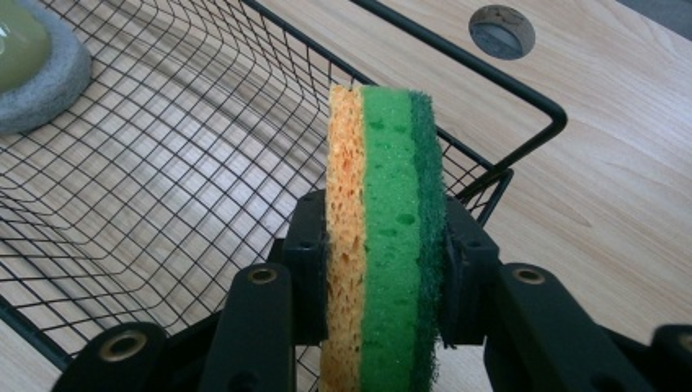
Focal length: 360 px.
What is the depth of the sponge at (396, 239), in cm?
8.2
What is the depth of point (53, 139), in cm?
20.9
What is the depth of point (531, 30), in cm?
26.1
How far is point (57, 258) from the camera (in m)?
0.191
